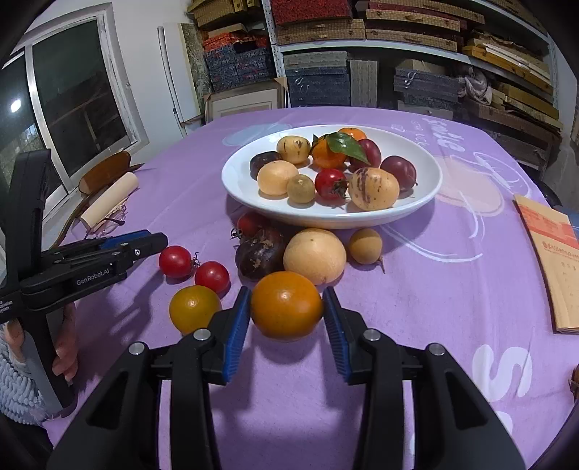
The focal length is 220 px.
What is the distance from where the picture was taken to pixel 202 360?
0.209ft

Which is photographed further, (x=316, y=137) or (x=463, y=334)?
(x=316, y=137)

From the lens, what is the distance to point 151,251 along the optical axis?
0.17 meters

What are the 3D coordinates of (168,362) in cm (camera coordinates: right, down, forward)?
(-4.2, 4.5, 6.3)

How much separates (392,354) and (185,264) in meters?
0.17

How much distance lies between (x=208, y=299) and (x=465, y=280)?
0.666 ft

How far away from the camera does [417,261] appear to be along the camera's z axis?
0.540ft

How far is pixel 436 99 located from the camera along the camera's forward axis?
0.86m

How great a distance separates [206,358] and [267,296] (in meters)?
0.04

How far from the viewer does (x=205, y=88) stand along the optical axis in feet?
4.53

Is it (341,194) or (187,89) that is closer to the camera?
(341,194)

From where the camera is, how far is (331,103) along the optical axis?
3.923ft

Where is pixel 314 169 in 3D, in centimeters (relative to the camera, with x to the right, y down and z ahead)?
(3.7, -8.8, 27.5)

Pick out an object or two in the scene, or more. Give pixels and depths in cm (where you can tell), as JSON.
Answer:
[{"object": "large pale peach-coloured fruit", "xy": [314, 256], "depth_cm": 15.2}, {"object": "purple tablecloth", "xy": [415, 325], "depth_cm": 12.7}, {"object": "dark wrinkled brown fruit", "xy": [258, 253], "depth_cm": 15.8}, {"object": "wide white ceramic bowl", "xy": [237, 188]}]

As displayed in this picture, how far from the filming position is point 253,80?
1.28 meters

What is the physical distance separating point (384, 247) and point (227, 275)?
134mm

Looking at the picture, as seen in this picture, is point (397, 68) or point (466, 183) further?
point (397, 68)

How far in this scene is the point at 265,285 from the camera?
108 mm
